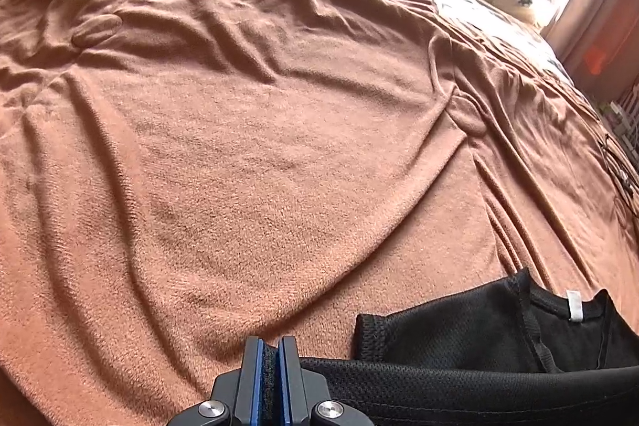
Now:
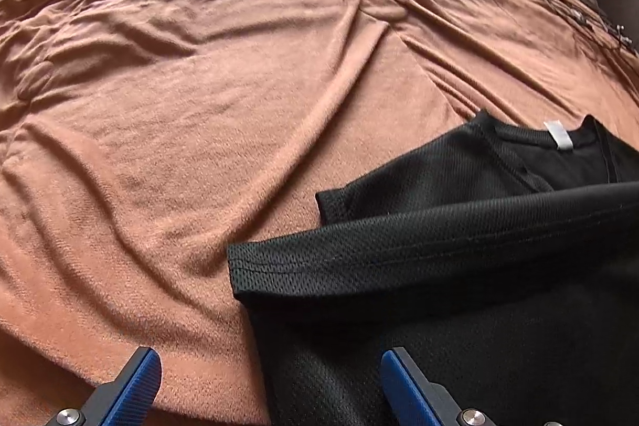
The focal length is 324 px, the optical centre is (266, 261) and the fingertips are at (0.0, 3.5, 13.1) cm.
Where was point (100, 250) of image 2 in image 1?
[105, 277]
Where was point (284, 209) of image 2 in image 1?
[320, 315]
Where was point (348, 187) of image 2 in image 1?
[391, 318]
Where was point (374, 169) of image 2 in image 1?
[418, 304]
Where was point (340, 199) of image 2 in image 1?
[382, 331]
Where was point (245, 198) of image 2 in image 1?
[286, 289]
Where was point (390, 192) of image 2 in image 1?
[424, 333]
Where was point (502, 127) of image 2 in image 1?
[534, 289]
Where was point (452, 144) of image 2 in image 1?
[489, 296]
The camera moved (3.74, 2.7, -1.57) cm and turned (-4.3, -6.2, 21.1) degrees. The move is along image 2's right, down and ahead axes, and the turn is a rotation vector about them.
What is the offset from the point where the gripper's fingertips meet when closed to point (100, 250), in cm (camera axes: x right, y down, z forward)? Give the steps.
Match in image 1: (105, 277)
Lens distortion: too large to triangulate
Depth by eye: about 16.2 cm
Right of the camera: about -9.2 cm
Down from the camera: about -0.6 cm
From the fingertips = (right, down, depth) - fingertips = (-9.2, -0.6, 16.2) - (0.0, 3.5, 13.1) = (-9.2, -4.1, 3.1) cm
Would closing now pinch that exact spot? no
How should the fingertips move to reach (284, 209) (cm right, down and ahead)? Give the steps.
Match in image 1: (320, 315)
Lens distortion: small
Corrected for the turn = (320, 315) rotated by (4.3, 6.2, -21.1) degrees = (367, 262)
Disparity in x = 367 - 284 = 83 px
Pixels from centre = 367 - 266 = 101 px
Depth = (focal length * move right - pixels from centre * move ahead) / disparity = (324 * 3.74 - 101 * (-1.57)) / 83 = (1211.76 - (-158.57)) / 83 = 1370.33 / 83 = 16.5 cm
Right of the camera = (x - centre x) * depth / focal length = (284 - 266) * 16.5 / 324 = 0.9 cm
Down from the camera = (y - centre y) * depth / focal length = (209 - 261) * 16.5 / 324 = -2.6 cm
From the fingertips = (right, down, depth) - fingertips = (0.9, -2.6, 16.5) - (0.0, 3.5, 13.1) = (0.9, -6.1, 3.4) cm
Would closing now pinch that exact spot? no
